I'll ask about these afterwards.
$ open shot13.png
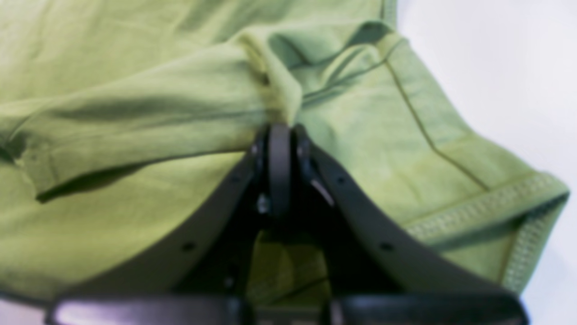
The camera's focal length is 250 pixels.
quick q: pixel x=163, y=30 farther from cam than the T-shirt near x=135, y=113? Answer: yes
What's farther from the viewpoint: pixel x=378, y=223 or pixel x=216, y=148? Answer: pixel x=216, y=148
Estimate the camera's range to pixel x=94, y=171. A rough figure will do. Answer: 0.12 m
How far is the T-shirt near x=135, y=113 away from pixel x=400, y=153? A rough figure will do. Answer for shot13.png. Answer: 0.13 m
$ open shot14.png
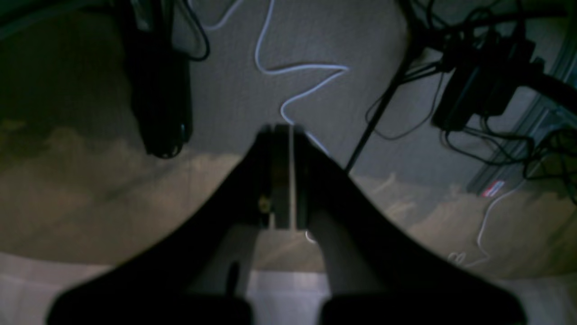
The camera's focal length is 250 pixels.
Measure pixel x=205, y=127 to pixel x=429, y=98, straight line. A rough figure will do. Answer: 0.23 m
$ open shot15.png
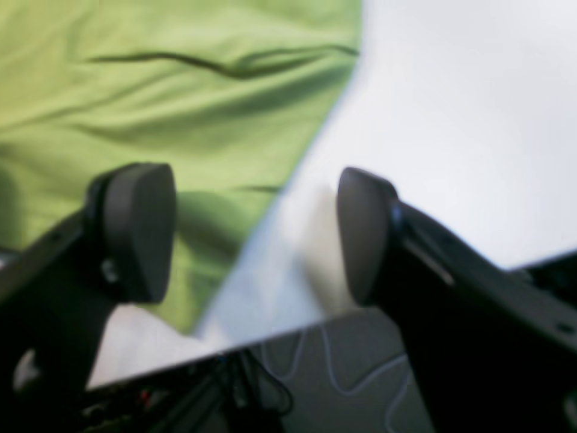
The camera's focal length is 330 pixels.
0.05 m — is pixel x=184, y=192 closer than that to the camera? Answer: no
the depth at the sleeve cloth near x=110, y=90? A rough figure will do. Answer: 0.14 m
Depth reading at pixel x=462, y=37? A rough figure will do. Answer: 0.15 m
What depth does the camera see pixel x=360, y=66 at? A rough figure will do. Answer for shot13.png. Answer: 0.13 m
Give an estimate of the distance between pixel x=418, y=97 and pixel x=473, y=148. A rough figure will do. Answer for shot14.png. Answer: 0.11 m
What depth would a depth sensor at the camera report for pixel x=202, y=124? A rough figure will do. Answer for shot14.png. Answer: 0.23 m
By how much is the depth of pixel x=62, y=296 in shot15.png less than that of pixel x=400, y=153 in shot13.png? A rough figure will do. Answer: 0.06 m
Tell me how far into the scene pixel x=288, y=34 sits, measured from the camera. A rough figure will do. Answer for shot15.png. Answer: 0.14 m
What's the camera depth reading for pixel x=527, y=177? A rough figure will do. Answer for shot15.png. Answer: 0.13 m
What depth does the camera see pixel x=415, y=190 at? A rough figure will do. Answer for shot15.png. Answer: 0.13 m
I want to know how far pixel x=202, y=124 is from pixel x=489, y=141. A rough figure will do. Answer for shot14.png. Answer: 0.33 m
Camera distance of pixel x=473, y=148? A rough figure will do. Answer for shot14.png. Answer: 0.30 m
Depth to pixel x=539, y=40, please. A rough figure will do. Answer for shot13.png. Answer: 0.14 m
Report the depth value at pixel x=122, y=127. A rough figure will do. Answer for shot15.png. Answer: 0.13 m
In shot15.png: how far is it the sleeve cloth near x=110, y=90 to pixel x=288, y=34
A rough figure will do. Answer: 0.08 m
